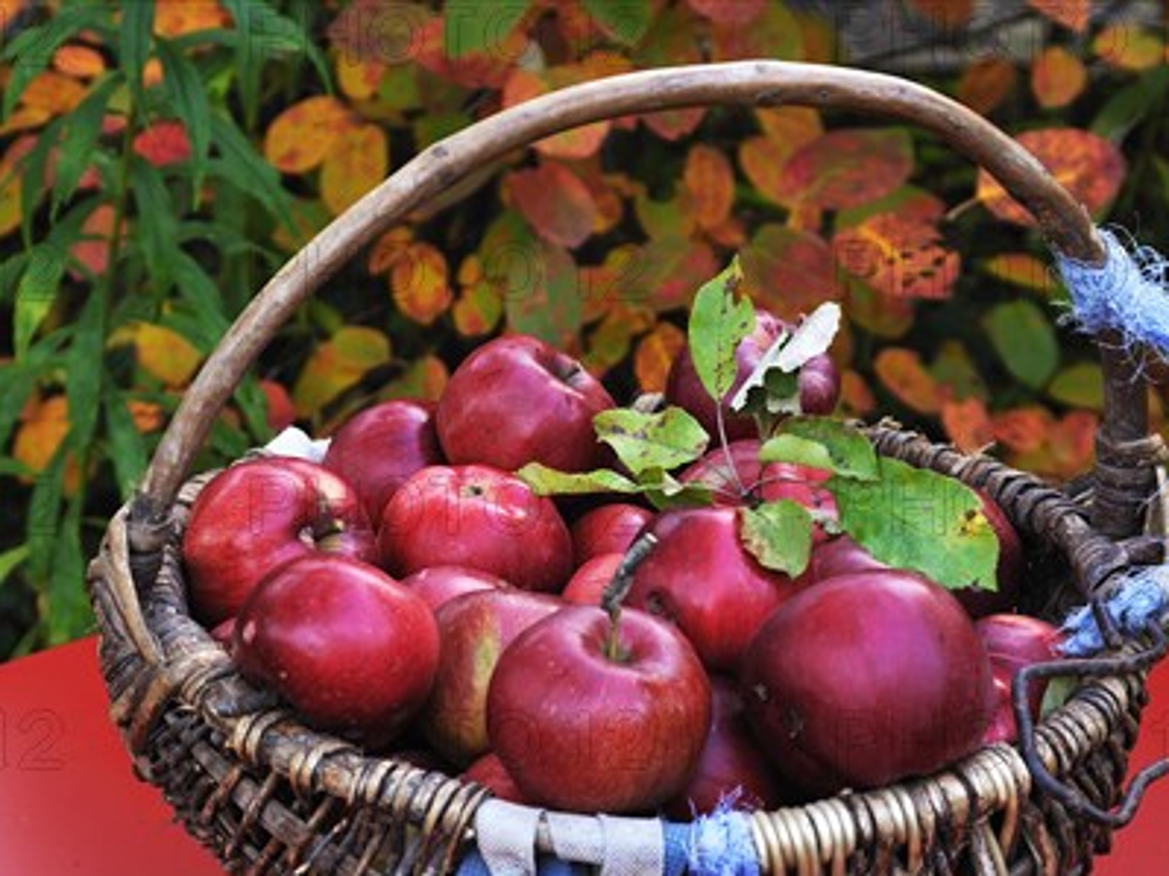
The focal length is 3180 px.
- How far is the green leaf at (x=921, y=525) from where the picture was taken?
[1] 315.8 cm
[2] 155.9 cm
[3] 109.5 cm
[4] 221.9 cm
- 3
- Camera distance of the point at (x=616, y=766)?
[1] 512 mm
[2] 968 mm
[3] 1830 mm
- 2
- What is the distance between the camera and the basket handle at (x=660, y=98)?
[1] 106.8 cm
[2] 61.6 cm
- 1
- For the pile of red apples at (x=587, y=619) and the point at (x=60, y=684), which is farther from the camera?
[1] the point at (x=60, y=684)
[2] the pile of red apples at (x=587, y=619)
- 1
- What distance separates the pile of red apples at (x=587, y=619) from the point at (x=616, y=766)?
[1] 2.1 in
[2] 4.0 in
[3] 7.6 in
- 1
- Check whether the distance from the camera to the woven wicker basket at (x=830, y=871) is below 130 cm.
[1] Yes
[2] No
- 1
